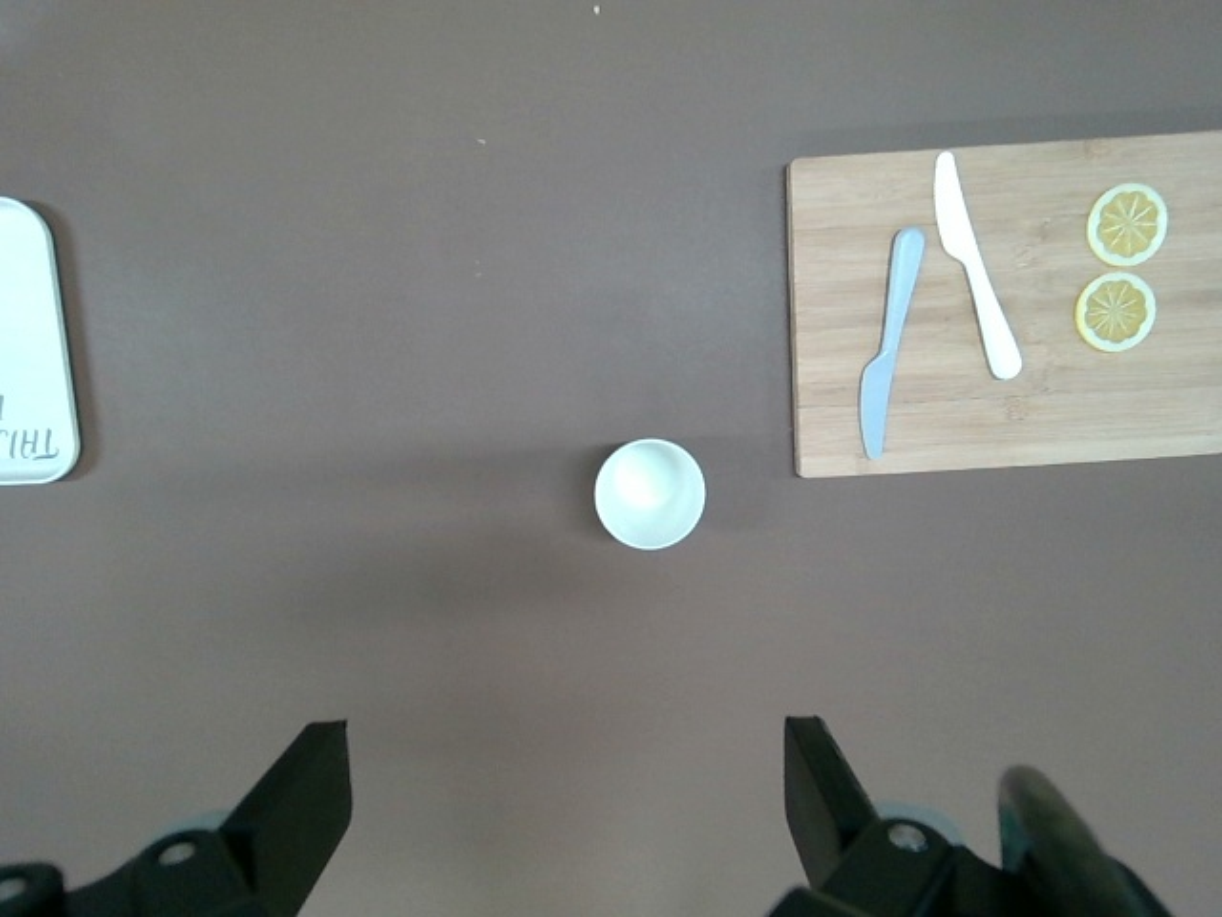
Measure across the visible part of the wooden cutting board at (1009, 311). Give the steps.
Real size ≈ 24.0 cm
Opposite edges: (1000, 146), (1018, 464)
Apparent size = √((1018 − 1000)² + (464 − 146)²) = 319 px
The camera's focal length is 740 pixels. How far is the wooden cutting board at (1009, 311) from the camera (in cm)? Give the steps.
Depth = focal length × real size / apparent size = 740 × 24.0 / 319 = 55.7 cm
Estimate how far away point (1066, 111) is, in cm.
54.9
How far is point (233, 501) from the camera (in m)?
0.596
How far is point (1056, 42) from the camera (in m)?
0.543
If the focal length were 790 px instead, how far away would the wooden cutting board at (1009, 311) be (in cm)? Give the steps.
Depth = focal length × real size / apparent size = 790 × 24.0 / 319 = 59.4 cm
